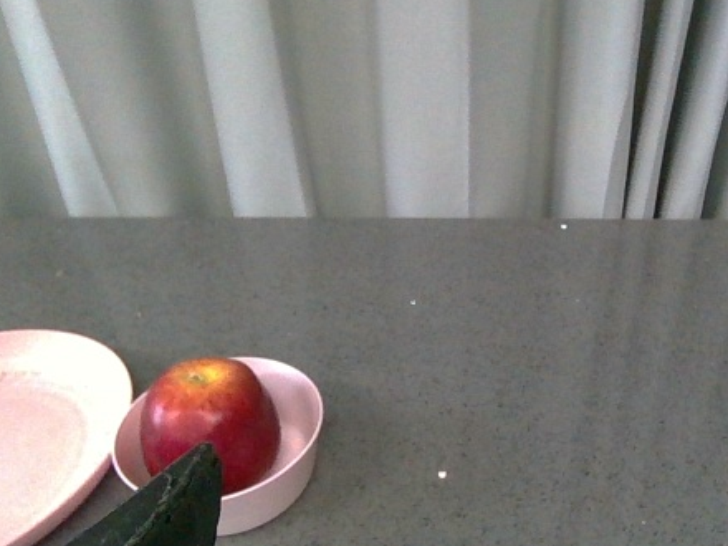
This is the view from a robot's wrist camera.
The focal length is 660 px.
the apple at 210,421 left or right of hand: left
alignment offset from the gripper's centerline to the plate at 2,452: 28.7 centimeters to the left; 21.5 centimeters down
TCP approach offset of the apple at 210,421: 19.8 centimeters
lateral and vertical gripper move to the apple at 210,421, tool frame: 13.0 centimeters to the left; 15.5 centimeters down
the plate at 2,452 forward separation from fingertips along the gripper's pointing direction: 23.9 centimeters
